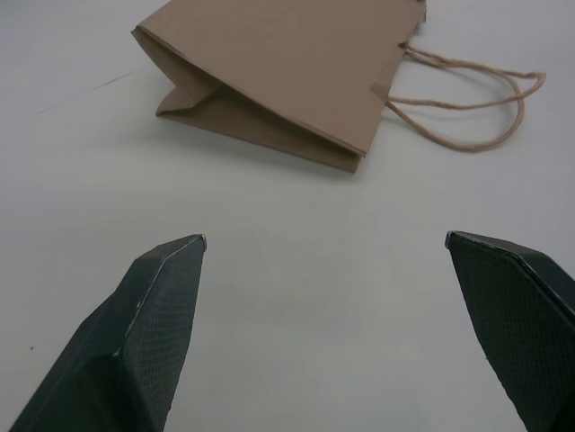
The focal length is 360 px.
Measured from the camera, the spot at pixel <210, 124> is 9in away.
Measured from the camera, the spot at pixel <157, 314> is 3in away.
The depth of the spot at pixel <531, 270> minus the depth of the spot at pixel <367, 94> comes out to -6in.
